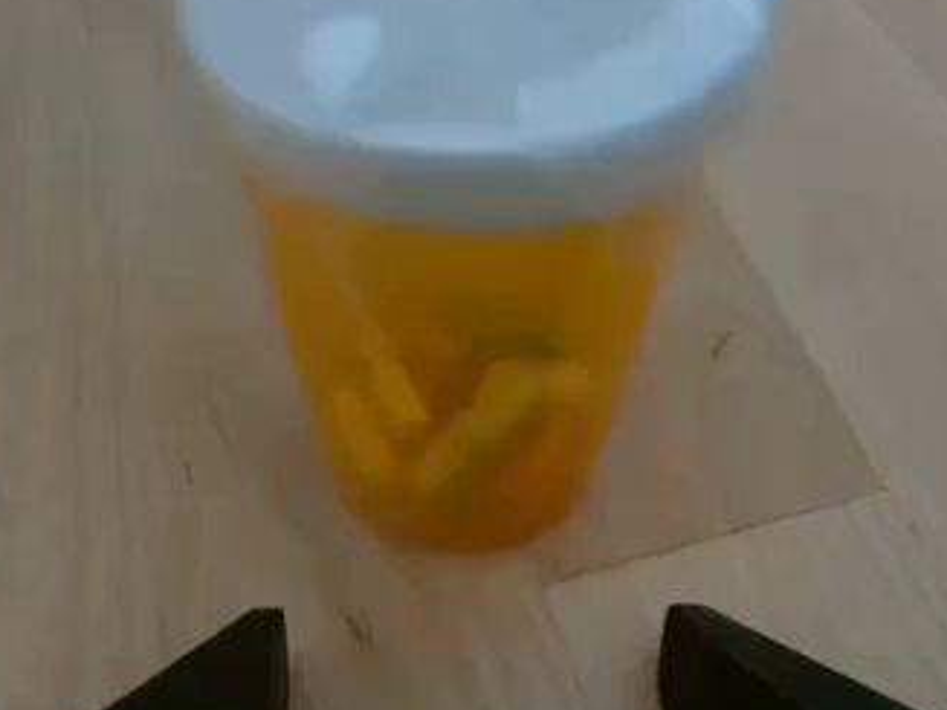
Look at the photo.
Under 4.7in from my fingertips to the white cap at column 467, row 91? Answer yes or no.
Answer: Yes.
